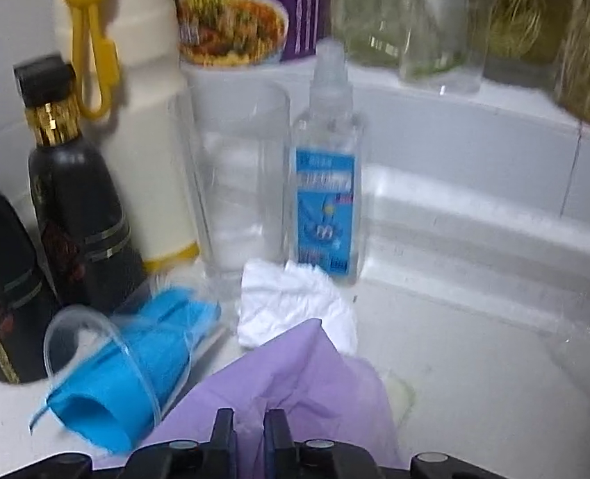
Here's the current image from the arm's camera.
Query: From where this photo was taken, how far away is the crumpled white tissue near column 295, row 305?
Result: Estimated at 0.247 m.
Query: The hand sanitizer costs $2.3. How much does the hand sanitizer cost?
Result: $2.3
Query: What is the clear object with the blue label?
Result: A small plastic bottle
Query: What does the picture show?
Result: A gripper holds a thin purple sheet or bag over a white counter with bottles, a clear container, a crumpled white tissue and a blue item in a clear cup.
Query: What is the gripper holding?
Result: A thin purple sheet or bag
